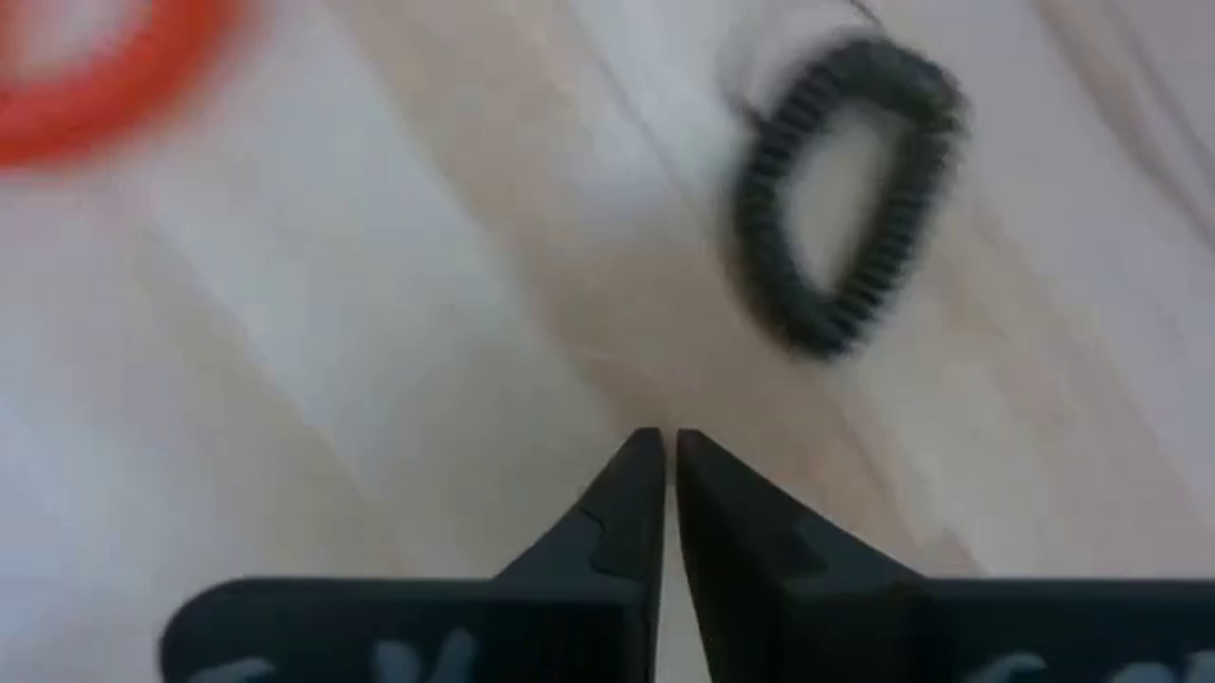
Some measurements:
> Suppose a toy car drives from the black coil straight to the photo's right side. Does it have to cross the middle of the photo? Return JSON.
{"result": "no"}
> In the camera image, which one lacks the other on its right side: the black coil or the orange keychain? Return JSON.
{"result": "the black coil"}
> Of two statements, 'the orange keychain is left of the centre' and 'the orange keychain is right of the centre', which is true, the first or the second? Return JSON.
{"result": "the first"}
